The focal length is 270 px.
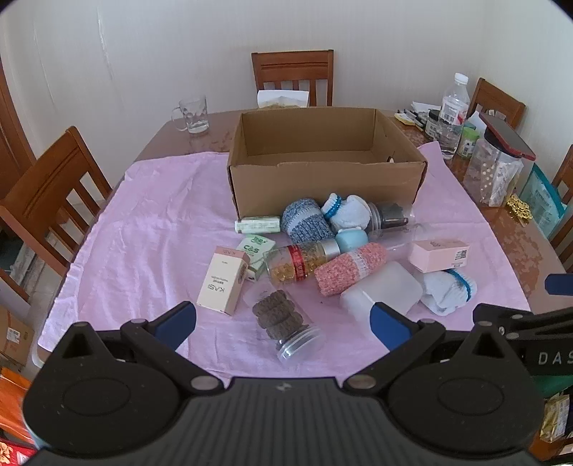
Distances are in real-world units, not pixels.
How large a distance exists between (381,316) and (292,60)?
4.183 feet

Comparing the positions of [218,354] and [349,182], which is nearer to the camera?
[218,354]

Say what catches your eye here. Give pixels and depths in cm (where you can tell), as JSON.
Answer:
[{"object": "glass mug", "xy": [191, 114]}, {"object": "open cardboard box", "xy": [322, 172], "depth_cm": 35.1}, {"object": "capsule bottle", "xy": [301, 263], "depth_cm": 31.4}, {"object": "KASI carton", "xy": [224, 281], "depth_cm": 30.9}, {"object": "pink knitted roll", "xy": [349, 267], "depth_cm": 28.4}, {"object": "pink carton", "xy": [438, 254], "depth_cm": 28.1}]

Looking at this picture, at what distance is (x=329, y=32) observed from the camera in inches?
37.79

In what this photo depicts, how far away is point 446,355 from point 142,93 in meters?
1.57

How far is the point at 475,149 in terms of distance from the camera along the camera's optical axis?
1.377ft

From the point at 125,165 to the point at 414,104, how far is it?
172.4cm

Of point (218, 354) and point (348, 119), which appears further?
point (348, 119)

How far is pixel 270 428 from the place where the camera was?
0.145 feet

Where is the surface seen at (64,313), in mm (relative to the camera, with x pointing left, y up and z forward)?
(349, -115, 307)

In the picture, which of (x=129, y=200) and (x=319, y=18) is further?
(x=319, y=18)

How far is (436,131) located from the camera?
536 millimetres

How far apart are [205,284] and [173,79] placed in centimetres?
126.8

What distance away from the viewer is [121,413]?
0.136ft

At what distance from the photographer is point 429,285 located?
283 mm

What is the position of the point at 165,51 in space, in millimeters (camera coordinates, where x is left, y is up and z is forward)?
(582, 938, 982)

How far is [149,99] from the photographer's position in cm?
116.0

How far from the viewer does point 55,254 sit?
1.586 ft
